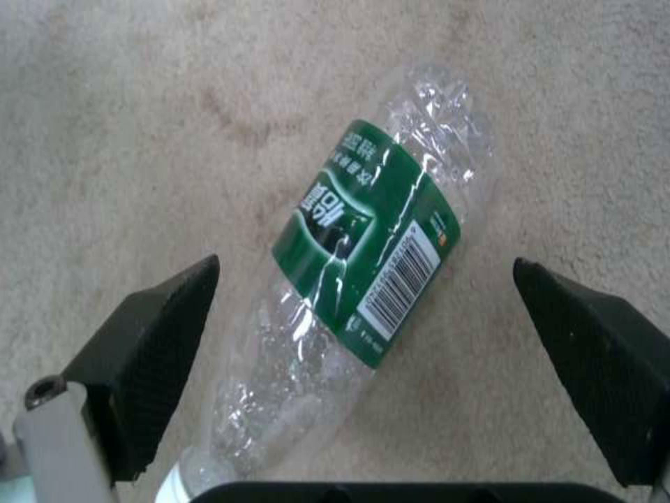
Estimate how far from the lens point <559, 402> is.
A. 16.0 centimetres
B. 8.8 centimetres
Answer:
A
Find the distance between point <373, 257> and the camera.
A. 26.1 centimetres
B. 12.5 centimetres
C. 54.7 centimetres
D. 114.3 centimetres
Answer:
B
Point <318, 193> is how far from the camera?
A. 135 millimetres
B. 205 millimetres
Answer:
A
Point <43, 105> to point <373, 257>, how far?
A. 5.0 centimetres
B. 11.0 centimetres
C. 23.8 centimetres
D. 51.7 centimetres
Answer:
C
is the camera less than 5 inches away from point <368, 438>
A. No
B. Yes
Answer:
A
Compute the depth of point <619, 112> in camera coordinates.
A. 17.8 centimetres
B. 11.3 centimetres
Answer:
A
